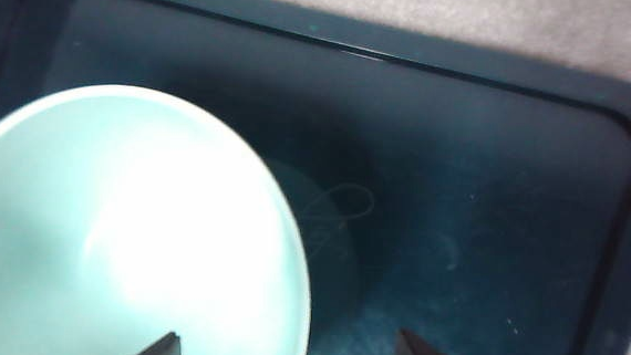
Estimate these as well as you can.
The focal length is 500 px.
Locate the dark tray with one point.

column 476, row 240

